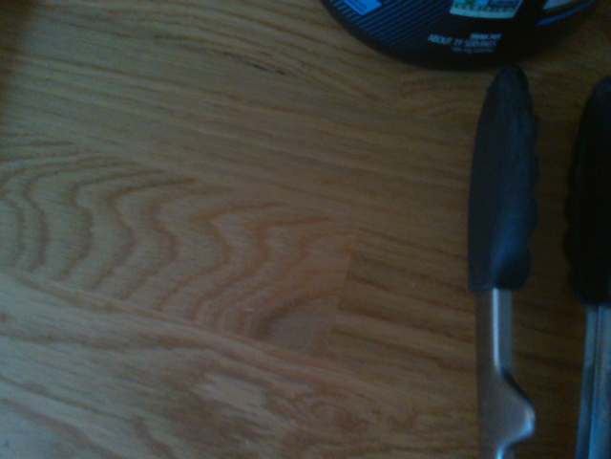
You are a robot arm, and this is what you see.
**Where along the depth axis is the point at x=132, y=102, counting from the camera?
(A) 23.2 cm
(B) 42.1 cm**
A

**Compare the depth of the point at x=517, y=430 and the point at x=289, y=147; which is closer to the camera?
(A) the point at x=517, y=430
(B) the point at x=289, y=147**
A

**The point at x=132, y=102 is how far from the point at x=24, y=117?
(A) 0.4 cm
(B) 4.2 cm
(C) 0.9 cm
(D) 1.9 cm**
B

